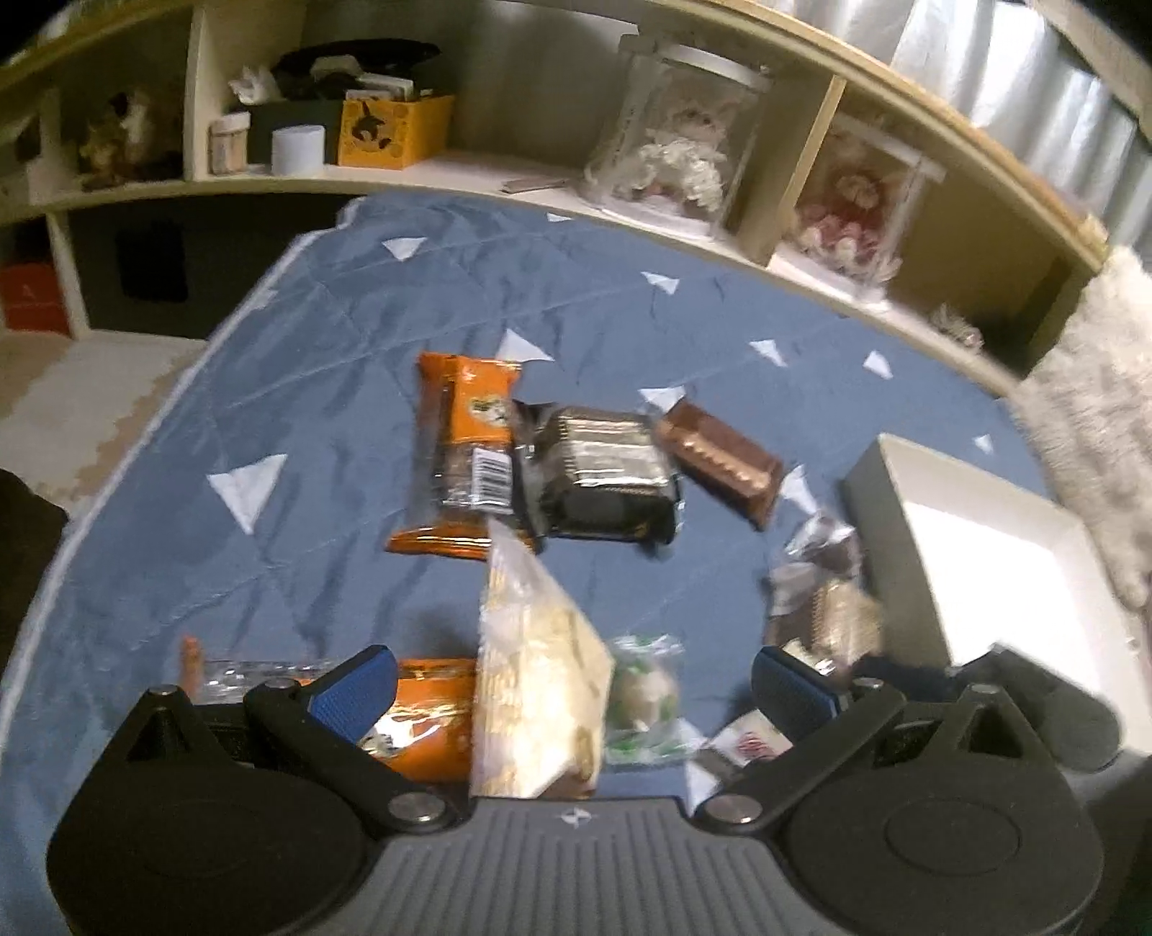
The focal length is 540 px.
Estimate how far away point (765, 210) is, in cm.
49.5
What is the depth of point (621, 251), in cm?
44.8
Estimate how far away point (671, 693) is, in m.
0.209
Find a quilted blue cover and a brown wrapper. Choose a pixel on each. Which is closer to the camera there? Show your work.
Quilted blue cover: pixel (309, 375), depth ≈ 26.4 cm
Brown wrapper: pixel (721, 459), depth ≈ 30.9 cm
Compare the depths: 26.4 < 30.9
Closer to the camera: quilted blue cover
